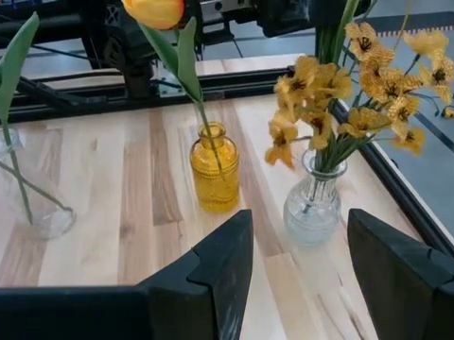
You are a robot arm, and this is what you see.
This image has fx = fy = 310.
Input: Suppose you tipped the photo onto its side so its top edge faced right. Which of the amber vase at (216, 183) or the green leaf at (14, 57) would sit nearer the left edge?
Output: the amber vase
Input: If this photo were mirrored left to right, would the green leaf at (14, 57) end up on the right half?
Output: yes
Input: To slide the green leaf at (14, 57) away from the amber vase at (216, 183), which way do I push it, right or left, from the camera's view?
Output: left
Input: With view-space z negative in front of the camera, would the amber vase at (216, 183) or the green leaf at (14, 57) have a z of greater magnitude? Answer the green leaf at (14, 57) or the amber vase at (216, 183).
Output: the amber vase
